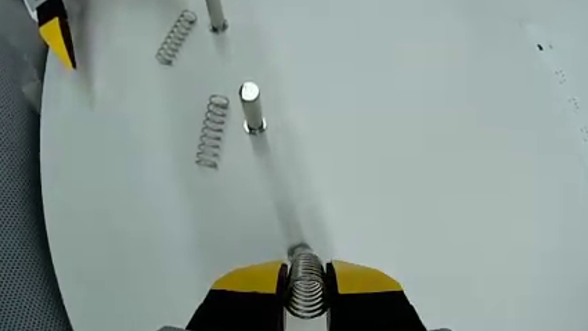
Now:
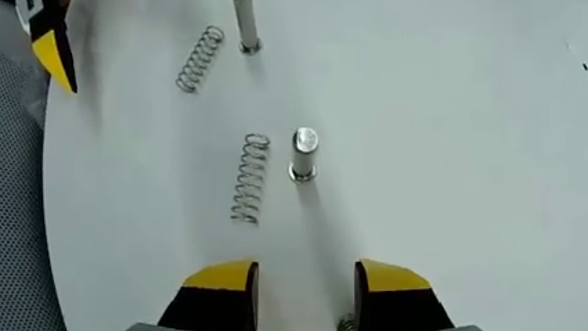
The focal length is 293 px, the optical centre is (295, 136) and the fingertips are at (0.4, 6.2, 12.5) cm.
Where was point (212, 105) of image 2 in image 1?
[185, 75]
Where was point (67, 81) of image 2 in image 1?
[68, 59]
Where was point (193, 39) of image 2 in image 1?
[170, 21]
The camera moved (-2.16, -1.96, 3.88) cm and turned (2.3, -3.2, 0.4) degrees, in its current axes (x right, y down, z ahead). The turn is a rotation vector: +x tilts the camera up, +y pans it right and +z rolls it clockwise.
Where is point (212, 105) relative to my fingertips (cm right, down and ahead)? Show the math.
Match in image 1: (185, 75)
Lens distortion: too large to triangulate
Depth: about 19.6 cm
Right of the camera: about -5.8 cm
Down from the camera: about -2.1 cm
From the fingertips = (right, down, depth) - fingertips = (-5.8, -2.1, 19.6) - (0.4, 6.2, 12.5) = (-6.2, -8.3, 7.1) cm
Between the fingers? no
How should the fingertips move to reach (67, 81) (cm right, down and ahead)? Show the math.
Match in image 1: (68, 59)
Lens distortion: too large to triangulate
Depth: about 14.4 cm
Right of the camera: about -14.8 cm
Down from the camera: about -3.6 cm
From the fingertips = (right, down, depth) - fingertips = (-14.8, -3.6, 14.4) - (0.4, 6.2, 12.5) = (-15.2, -9.8, 1.9) cm
Between the fingers? no
